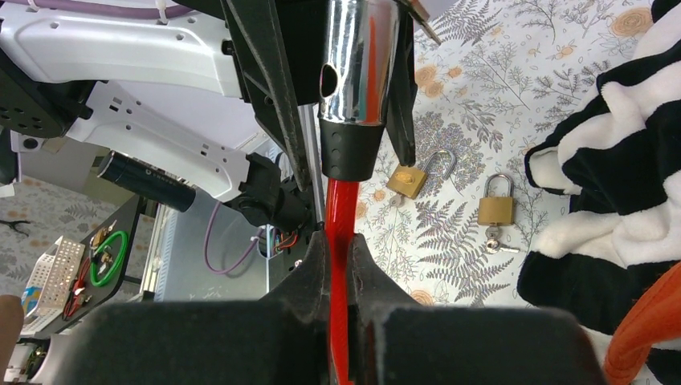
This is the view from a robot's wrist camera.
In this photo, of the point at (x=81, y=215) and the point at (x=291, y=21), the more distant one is the point at (x=81, y=215).
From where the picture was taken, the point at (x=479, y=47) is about 518 mm away.
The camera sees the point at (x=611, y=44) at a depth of 397 mm.
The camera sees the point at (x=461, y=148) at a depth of 463 mm.
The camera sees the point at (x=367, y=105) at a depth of 117 mm.
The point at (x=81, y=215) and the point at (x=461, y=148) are 2860 mm apart.
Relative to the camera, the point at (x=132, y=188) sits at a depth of 790 mm.
